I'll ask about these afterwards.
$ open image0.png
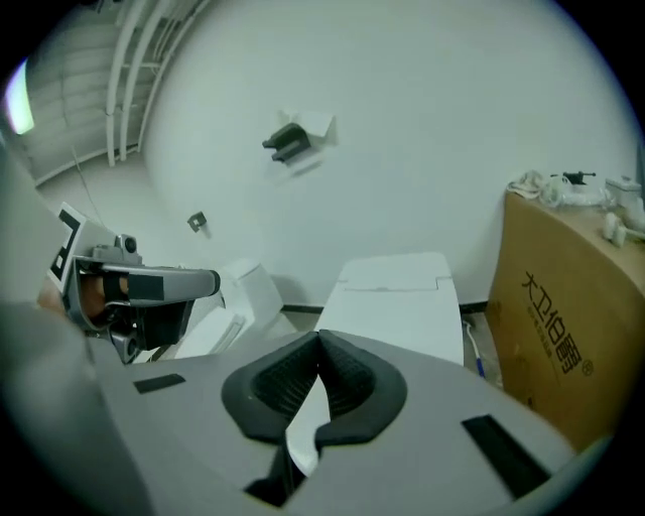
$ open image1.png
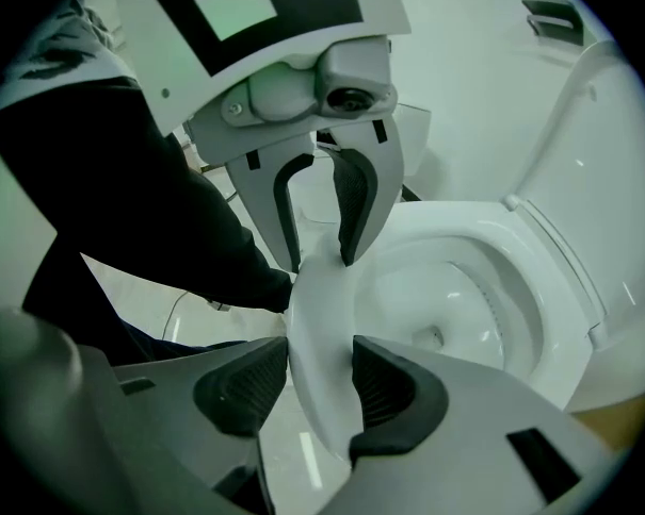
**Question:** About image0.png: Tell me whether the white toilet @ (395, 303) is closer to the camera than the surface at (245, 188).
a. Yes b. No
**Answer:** a

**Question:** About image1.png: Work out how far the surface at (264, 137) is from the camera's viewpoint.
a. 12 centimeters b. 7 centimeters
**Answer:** b

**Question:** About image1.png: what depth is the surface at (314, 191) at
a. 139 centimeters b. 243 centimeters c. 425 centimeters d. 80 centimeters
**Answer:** d

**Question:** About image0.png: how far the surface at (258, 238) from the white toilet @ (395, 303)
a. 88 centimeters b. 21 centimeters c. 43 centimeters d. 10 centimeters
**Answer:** a

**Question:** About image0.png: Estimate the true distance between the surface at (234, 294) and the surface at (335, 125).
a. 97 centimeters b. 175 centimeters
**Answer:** a

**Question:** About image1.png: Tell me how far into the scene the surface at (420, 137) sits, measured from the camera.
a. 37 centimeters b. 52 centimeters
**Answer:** b

